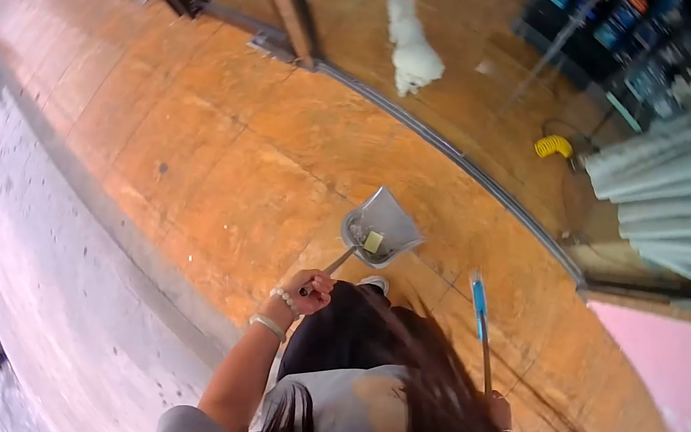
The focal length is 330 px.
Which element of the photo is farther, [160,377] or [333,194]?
[160,377]

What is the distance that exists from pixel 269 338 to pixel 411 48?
1.169m

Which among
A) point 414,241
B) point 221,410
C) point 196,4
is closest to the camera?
point 221,410

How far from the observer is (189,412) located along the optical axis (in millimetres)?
229

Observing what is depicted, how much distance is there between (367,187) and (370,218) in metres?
0.207

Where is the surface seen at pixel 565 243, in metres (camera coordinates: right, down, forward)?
(1.040, 0.088, 1.305)

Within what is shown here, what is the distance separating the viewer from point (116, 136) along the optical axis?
1.571 m

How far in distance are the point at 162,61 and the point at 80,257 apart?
145.0 centimetres

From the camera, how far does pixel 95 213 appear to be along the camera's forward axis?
1.620 m

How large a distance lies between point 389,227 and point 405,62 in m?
0.652

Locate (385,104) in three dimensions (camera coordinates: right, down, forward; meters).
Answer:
(0.196, -0.527, 1.504)

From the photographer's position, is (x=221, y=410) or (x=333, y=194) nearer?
(x=221, y=410)

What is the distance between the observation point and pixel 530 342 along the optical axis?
1.346 meters

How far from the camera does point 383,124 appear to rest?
1.477 m

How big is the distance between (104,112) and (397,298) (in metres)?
2.041

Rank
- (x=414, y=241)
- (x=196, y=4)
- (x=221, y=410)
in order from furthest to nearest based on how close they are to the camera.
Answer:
(x=196, y=4) → (x=414, y=241) → (x=221, y=410)

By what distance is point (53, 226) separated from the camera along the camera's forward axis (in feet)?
6.342

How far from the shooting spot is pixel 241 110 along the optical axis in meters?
1.521

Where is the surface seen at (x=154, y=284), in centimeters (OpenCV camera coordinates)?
(-100.3, 34.3, 151.8)

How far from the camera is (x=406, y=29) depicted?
1201 millimetres

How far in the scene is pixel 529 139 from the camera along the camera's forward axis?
4.697 feet

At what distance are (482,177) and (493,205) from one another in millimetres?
133
